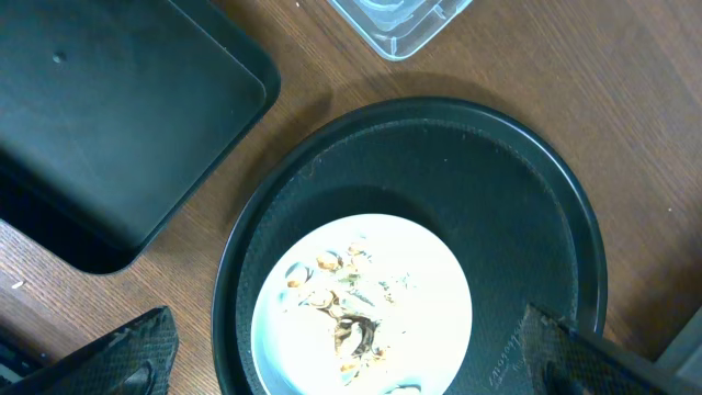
The black tray @ 139,83: does the gripper go up or down in its camera picture to point straight at it?
Up in the wrist-cam view.
the move, not forward, that aims the claw at the white plate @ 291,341?
Approximately 5.0 cm to the left and 16.4 cm down.
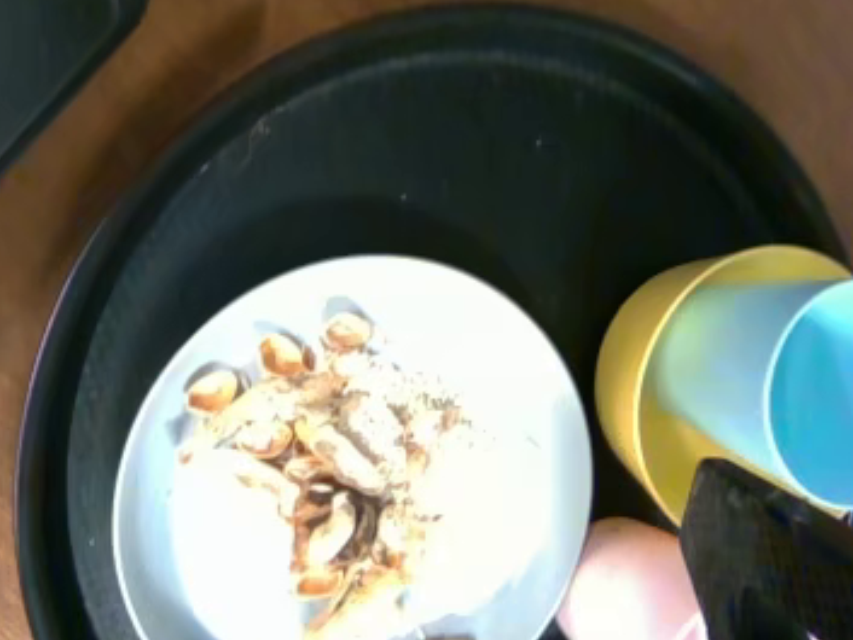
The white plate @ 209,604: does the gripper go up or down in its camera picture to point straight at it?
Down in the wrist-cam view.
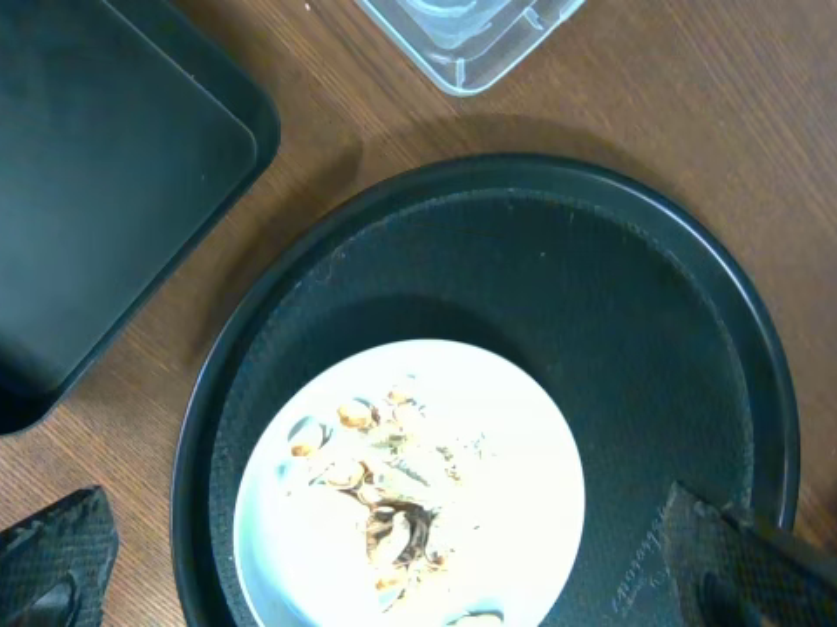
The white plate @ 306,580: does the gripper go up or down in its camera picture to point straight at it?
Down in the wrist-cam view.
